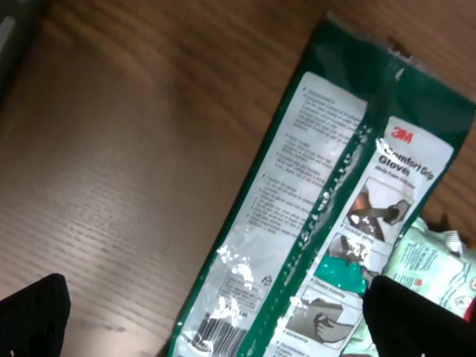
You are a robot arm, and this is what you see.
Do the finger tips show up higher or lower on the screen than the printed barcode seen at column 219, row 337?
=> higher
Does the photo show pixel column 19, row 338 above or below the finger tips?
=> below
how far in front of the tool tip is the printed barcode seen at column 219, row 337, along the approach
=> ~10.1 centimetres
